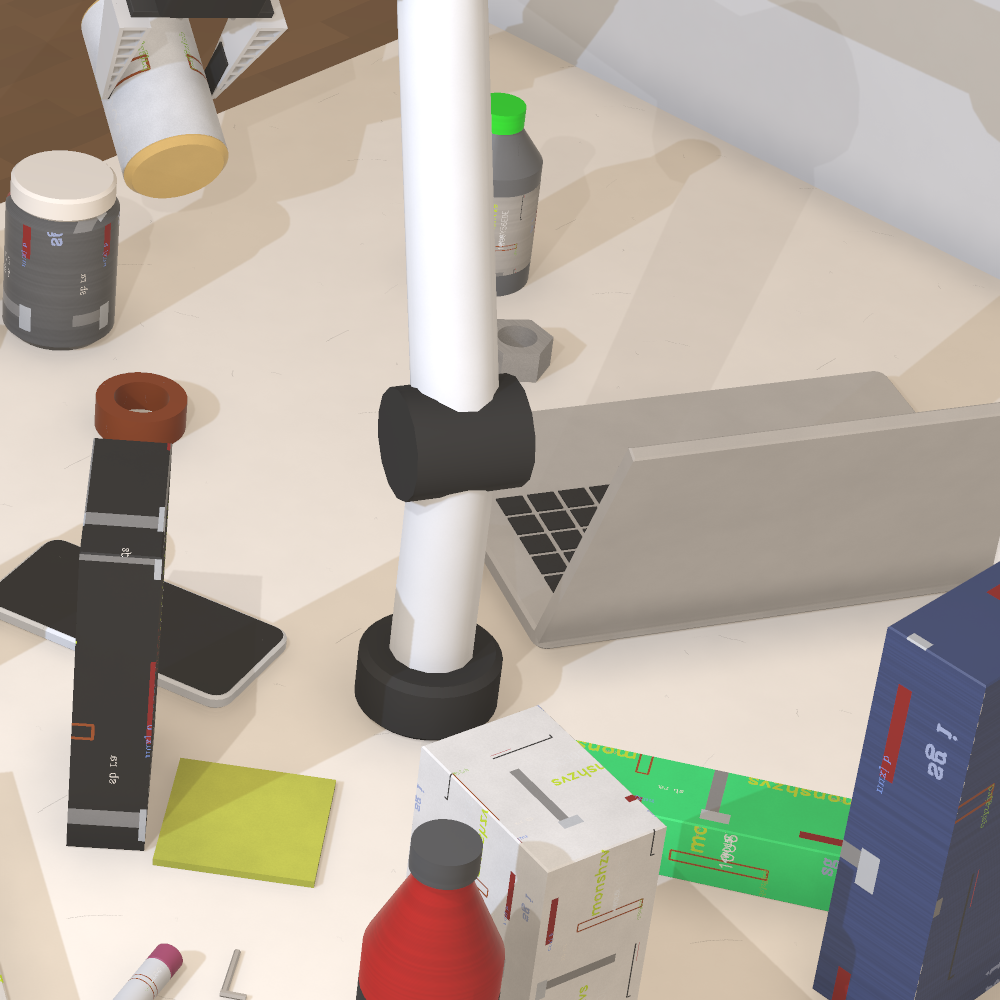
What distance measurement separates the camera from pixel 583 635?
1.897m

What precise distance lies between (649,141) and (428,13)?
0.715 m

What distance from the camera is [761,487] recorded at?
5.905 ft

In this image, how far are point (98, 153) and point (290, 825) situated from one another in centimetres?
227.5

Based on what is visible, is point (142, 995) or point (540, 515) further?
point (540, 515)

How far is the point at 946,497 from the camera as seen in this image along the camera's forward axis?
187.3 centimetres

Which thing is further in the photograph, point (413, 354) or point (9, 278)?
point (9, 278)

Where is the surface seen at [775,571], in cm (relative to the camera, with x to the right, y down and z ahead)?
(14.8, 3.8, 189.4)

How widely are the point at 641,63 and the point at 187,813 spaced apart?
33.36 inches

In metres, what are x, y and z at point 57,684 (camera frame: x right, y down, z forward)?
(-0.230, 0.096, 1.829)

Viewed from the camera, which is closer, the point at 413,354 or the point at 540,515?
the point at 413,354

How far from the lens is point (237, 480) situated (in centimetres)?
199.9

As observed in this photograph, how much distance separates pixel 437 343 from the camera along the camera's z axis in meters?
1.722

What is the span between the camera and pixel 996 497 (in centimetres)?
189.0

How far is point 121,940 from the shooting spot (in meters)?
1.673

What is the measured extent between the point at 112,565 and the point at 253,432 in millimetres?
420

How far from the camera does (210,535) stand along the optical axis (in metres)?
1.952
